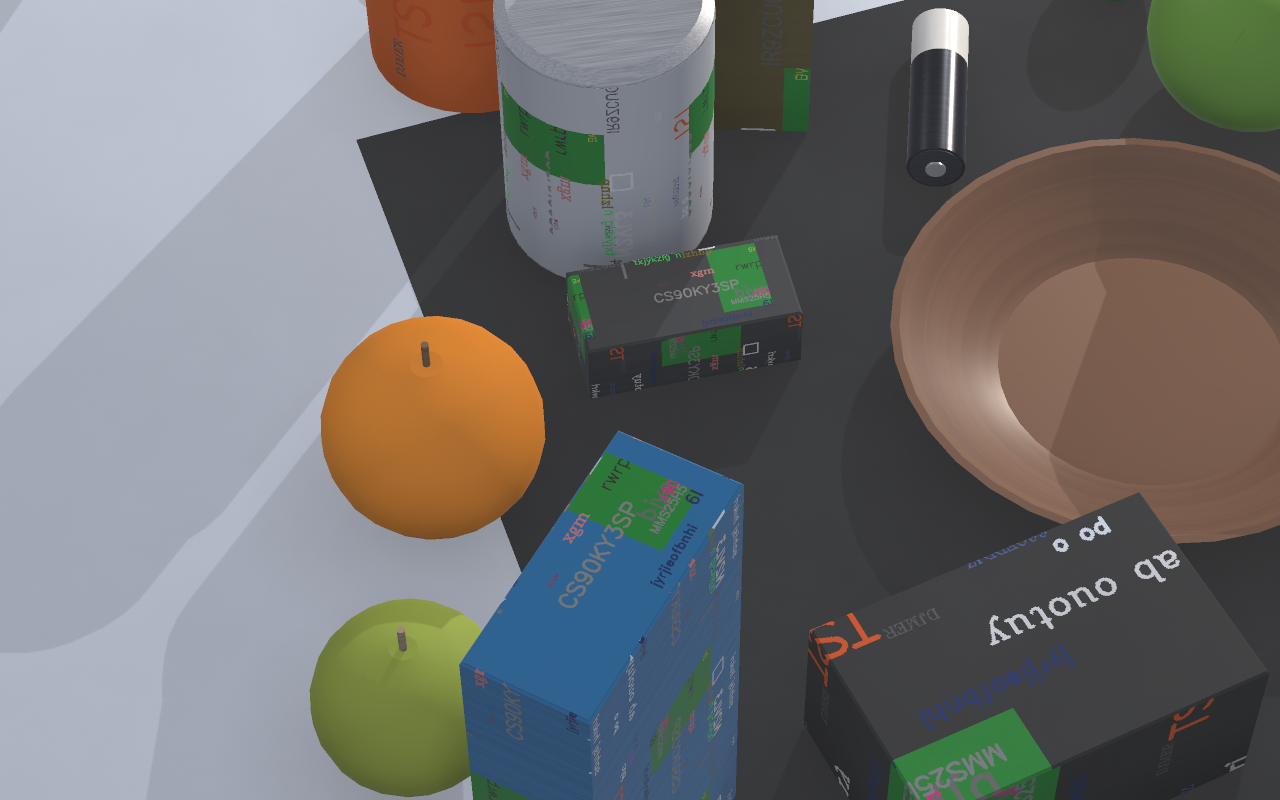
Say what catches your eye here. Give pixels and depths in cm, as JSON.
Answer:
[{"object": "box", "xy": [617, 643], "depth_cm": 82.0}, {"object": "plate", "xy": [1105, 333], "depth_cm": 108.9}]

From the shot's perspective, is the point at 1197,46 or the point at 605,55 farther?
the point at 1197,46

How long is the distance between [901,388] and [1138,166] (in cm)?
12.2

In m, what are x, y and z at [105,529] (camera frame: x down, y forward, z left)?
(0.043, 1.049, 0.178)

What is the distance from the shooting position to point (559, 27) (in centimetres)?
103.5

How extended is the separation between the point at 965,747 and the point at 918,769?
0.02 m

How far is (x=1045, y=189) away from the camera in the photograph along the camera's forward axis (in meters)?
1.11

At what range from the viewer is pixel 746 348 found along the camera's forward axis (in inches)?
42.36

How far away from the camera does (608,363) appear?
106.5 centimetres

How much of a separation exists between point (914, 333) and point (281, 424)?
0.22m

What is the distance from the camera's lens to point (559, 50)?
3.373ft

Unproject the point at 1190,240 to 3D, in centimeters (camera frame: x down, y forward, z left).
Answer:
(-5.6, 110.9, -19.4)

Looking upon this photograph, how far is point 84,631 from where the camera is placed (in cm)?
102.4

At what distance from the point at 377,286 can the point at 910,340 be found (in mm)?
191

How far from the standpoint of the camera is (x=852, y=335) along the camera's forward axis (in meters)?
1.09

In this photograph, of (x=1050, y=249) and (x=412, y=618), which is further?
(x=1050, y=249)

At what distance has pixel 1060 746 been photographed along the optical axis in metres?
0.93
